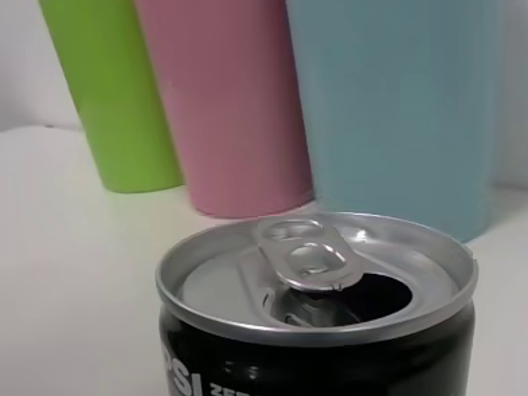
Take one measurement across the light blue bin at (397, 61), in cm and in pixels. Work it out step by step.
Real span ≈ 14.3 cm
Edge pixels: (303, 99), (497, 71)
Span in pixels = √((497 - 303)² + (99 - 71)²) = 196 px
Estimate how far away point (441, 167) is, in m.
0.387
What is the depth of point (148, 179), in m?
0.602
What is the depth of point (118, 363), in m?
0.334
